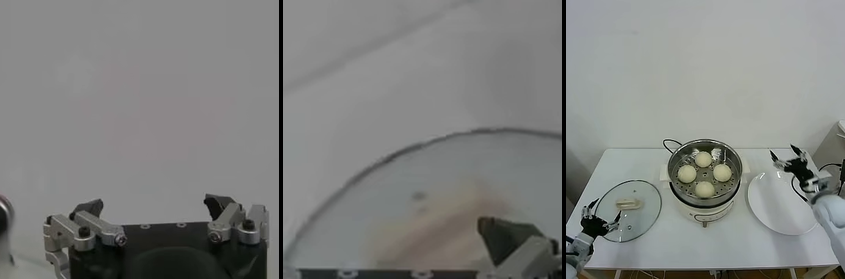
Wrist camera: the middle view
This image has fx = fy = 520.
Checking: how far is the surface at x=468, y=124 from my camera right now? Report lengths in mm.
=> 468
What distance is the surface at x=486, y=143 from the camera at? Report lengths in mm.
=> 433
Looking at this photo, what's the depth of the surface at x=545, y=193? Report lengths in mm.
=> 379
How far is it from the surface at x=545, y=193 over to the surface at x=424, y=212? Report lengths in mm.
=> 101
